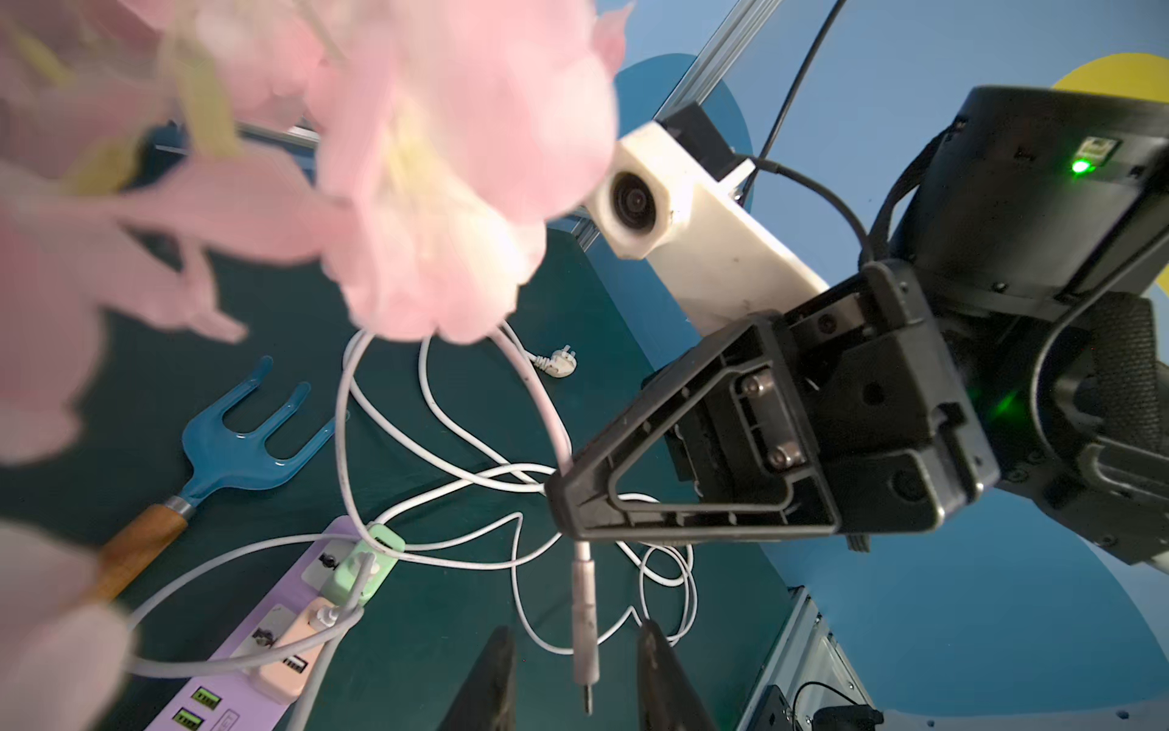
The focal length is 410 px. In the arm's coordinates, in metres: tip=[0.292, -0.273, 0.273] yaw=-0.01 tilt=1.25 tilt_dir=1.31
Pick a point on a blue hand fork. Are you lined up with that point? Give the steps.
Blue hand fork: at (249, 441)
Going straight down, the gripper lands at: (329, 715)
Offset right in the picture ≈ -0.105 m
Offset up in the picture ≈ 0.142 m
Picture right, in the arm's axes = (cos(yaw), sin(yaw)) = (cos(-0.01), sin(-0.01)) = (1.000, -0.010)
Picture up, in the arm's axes = (-sin(yaw), cos(yaw)) = (0.010, 1.000)
Move = offset right * picture right + offset up * picture up = -0.105 * (1.000, -0.010) + 0.142 * (0.010, 1.000) = (-0.104, 0.143) m
New position = tip + move = (0.292, -0.273) + (-0.104, 0.143) = (0.188, -0.130) m
Length of the move = sqrt((-0.104)^2 + 0.143^2) = 0.177 m
Lined up (within 0.02 m)? 0.177 >= 0.02, so no
